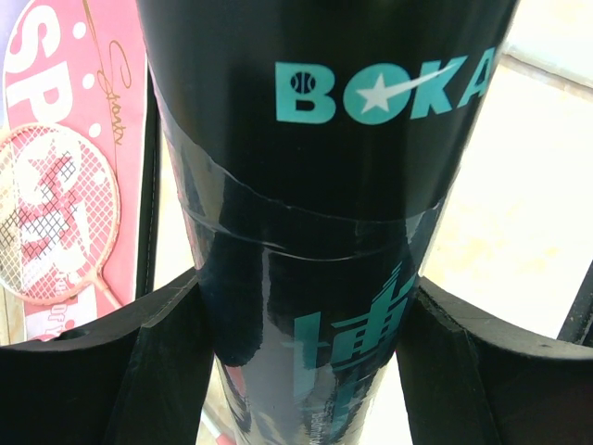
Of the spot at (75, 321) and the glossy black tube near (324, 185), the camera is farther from the spot at (75, 321).
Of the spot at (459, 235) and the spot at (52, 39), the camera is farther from the spot at (52, 39).
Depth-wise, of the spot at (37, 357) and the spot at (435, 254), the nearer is the spot at (37, 357).
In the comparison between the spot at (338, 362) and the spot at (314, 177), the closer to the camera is the spot at (314, 177).
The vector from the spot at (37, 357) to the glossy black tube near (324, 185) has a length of 4.8 centimetres.
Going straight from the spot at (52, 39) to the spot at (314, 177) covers 57.3 centimetres.
